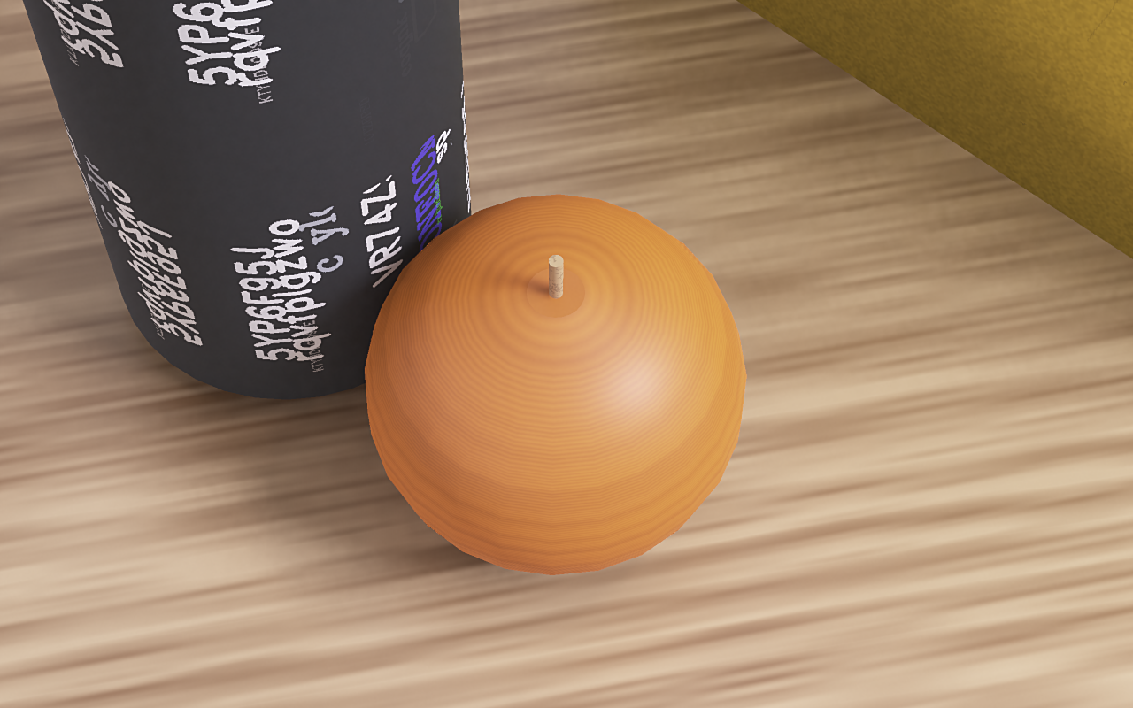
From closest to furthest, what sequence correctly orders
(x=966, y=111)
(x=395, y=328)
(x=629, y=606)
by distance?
(x=395, y=328), (x=629, y=606), (x=966, y=111)

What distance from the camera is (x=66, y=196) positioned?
1.490ft

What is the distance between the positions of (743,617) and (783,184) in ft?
0.33

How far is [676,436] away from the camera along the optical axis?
0.37 meters

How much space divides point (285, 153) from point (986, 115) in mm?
168

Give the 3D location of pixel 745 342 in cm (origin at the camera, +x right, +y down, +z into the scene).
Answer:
(3.7, -0.2, 43.7)

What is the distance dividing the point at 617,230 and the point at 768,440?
0.07 metres

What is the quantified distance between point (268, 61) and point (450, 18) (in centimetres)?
4.6

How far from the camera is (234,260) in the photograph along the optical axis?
1.241 feet

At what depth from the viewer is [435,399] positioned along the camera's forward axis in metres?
0.37

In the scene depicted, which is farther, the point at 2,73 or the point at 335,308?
the point at 2,73

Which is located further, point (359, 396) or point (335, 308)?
point (359, 396)

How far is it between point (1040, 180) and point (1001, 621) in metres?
0.10

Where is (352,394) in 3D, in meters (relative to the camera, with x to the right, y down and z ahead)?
(-0.044, 0.008, 0.430)

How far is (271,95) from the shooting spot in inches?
13.28

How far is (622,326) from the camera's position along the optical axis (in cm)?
36.5

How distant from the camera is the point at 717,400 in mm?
375

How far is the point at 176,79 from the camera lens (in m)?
0.33

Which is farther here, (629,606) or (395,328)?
(629,606)

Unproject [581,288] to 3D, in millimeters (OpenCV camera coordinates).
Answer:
(3, -11, 367)

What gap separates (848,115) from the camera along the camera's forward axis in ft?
1.53

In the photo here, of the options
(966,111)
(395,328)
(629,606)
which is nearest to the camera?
(395,328)

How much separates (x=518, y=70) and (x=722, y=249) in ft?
0.21
